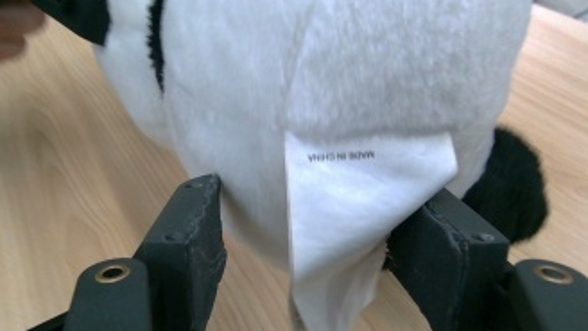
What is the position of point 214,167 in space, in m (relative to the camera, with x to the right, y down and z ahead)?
(-0.025, 0.001, 0.123)

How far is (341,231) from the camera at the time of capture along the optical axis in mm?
81

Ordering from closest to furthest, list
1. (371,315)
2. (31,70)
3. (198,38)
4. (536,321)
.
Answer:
1. (536,321)
2. (198,38)
3. (371,315)
4. (31,70)

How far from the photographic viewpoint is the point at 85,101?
0.341 meters

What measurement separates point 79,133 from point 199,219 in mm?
283

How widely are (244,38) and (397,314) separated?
0.163 meters

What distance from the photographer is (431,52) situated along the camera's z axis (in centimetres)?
9.0

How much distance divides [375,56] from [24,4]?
0.217 meters

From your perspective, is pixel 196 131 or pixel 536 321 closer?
pixel 536 321

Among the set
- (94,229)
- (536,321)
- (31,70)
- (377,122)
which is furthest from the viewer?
(31,70)

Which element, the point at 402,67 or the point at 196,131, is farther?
the point at 196,131

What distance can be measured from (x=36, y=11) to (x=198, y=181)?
19.4 centimetres

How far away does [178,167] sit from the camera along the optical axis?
28.2 cm

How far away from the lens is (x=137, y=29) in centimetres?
16.3

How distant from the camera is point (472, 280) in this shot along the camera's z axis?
0.071 metres

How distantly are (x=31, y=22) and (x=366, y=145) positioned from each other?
0.238 metres

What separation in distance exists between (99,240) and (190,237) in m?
0.203

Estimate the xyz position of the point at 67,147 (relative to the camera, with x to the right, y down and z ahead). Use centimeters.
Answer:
(-18.2, -1.4, 30.3)

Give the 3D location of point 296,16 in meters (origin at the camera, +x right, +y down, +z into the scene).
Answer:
(0.001, -0.036, 0.096)

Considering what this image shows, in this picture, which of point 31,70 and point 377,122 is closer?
point 377,122

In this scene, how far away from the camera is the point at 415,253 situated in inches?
3.40

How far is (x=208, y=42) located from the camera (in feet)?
0.388

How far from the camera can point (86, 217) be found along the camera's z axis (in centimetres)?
25.6
